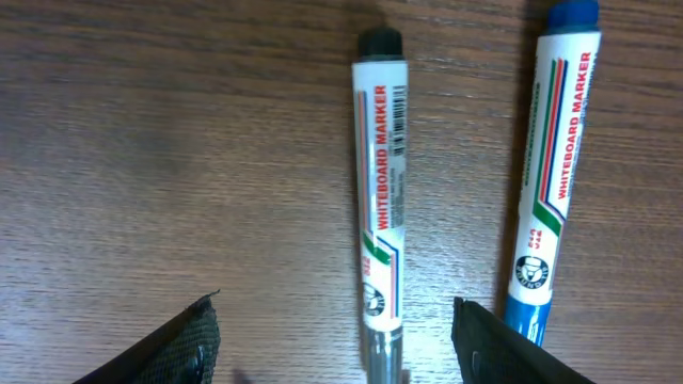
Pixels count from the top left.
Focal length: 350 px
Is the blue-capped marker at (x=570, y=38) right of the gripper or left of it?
My answer: right.
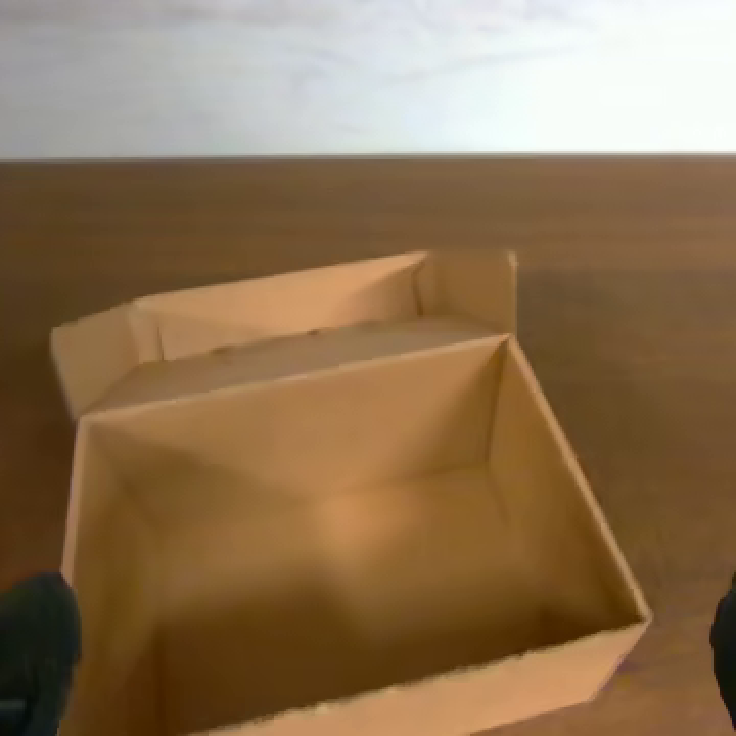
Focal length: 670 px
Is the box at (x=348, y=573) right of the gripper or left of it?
My answer: left.
